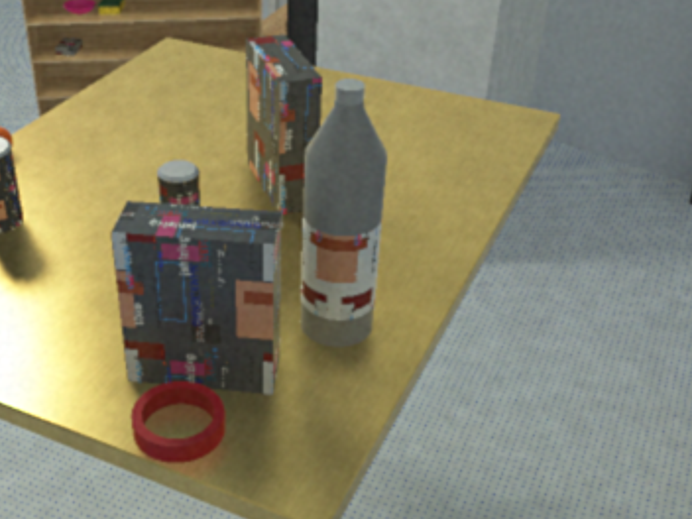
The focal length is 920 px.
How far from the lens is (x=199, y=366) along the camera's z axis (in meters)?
1.001

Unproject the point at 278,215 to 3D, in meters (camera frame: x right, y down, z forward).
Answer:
(-0.070, -0.046, 0.951)

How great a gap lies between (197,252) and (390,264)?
385 mm

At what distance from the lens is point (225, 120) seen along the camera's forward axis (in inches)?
62.04

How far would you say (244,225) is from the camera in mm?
932

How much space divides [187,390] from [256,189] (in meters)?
0.474

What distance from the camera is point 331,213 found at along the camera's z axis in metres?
0.992

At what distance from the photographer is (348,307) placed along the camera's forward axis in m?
1.062

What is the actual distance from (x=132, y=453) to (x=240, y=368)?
0.485 feet

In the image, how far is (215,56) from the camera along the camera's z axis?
1811 mm

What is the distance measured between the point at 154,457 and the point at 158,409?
7.2 cm

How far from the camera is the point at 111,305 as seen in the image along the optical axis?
113.4cm

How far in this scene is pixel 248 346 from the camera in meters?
0.981

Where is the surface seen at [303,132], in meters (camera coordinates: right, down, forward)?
(-0.058, -0.174, 1.270)

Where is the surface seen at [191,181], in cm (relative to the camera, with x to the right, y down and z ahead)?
(-19.3, -9.7, 114.7)

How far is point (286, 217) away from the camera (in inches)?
52.24
